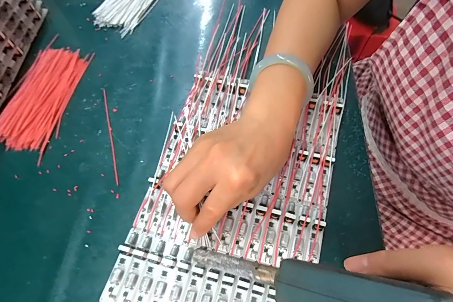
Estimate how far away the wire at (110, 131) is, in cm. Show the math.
Endpoints: (103, 88), (117, 185)
Real size ≈ 11.9 cm
Size in the image = √((117 - 103)² + (185 - 88)²) = 98 px
Focal length ≈ 250 px
Distance = focal length × real size / size in the image = 250 × 11.9 / 98 = 30.4 cm
